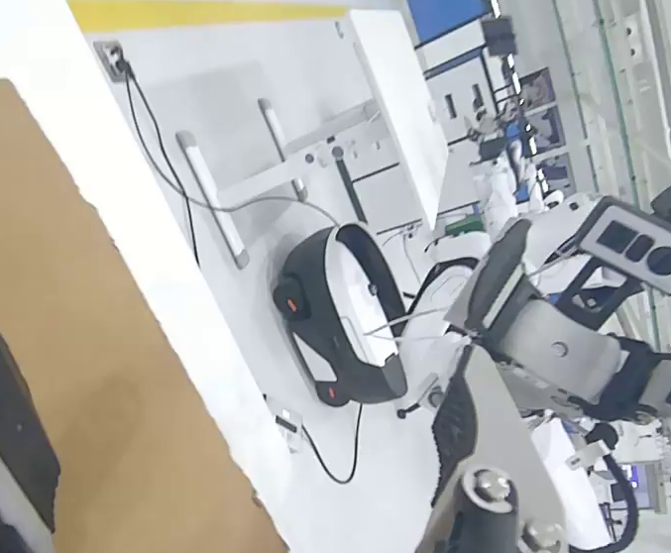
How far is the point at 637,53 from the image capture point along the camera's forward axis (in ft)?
21.096

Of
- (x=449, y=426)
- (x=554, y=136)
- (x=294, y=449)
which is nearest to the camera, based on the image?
(x=449, y=426)

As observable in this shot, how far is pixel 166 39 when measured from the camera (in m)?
1.722

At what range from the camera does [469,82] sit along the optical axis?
2.707 m

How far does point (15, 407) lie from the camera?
8.9cm

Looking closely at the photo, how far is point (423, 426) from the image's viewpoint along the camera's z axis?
3054 mm

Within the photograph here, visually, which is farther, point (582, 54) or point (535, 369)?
point (582, 54)

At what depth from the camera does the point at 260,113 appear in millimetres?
2239

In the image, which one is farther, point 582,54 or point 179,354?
point 582,54

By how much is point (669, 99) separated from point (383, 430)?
5903 millimetres

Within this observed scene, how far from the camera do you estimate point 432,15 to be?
683.3 centimetres

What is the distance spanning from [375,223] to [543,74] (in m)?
4.842

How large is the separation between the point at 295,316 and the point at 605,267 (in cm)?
148.2

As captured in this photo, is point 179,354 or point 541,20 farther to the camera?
point 541,20

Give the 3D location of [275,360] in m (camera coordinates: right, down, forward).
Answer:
(-0.218, 0.312, 1.750)

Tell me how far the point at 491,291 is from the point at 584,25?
755.6 centimetres

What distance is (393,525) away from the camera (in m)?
2.314

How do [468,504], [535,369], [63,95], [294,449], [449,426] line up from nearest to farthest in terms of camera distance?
[468,504] < [449,426] < [535,369] < [63,95] < [294,449]

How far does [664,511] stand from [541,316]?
709.7cm

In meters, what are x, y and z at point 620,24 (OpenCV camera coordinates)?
(3.305, -2.945, 6.394)

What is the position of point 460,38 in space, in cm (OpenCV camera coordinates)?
(142.0, -278.3, 621.1)

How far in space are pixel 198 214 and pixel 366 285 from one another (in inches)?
28.81

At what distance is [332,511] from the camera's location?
6.046 ft
